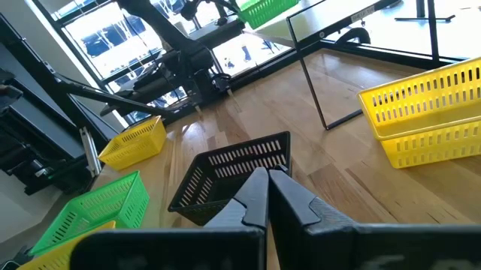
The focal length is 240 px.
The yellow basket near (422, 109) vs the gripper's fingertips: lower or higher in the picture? In the picture, the yellow basket near (422, 109) appears higher than the gripper's fingertips.
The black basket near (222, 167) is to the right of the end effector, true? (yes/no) No.
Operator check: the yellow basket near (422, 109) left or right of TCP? Right, judging by the image.
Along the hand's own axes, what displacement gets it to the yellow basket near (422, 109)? Move the gripper 0.223 m right, 0.025 m down and 0.216 m forward.
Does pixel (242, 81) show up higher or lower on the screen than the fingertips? In the 2D image, pixel (242, 81) appears higher than the fingertips.
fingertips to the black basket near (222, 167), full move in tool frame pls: Measured from the fingertips in the gripper's own frame, the black basket near (222, 167) lies 0.047 m left, 0.126 m down and 0.243 m forward.
